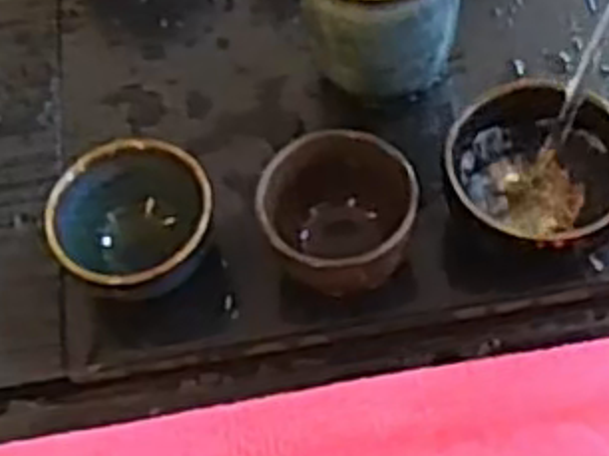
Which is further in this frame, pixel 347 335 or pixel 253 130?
pixel 253 130

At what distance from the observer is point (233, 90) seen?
531mm

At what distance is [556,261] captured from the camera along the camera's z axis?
497 mm

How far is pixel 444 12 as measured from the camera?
48.8cm

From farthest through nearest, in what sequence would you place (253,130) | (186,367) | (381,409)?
(253,130), (186,367), (381,409)

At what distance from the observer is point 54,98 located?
1.766 feet

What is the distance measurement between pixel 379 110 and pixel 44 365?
17.7 cm

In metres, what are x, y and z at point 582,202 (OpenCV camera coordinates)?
(0.113, -0.010, 0.471)

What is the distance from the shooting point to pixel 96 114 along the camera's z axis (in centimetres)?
53.1

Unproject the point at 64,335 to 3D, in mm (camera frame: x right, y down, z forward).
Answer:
(-95, 42, 474)

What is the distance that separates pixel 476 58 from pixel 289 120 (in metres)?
0.09

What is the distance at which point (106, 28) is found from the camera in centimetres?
55.8

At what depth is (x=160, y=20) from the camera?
560mm

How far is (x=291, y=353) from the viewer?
1.542 ft

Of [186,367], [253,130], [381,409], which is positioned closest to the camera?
[381,409]

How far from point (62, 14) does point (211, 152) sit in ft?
0.38

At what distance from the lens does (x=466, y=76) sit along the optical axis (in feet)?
1.72

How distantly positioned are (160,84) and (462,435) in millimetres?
220

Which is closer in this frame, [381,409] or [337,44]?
[381,409]

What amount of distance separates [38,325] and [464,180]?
18.2cm

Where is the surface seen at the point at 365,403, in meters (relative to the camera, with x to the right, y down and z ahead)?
(0.022, 0.063, 0.428)

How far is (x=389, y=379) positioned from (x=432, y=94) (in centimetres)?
14.7
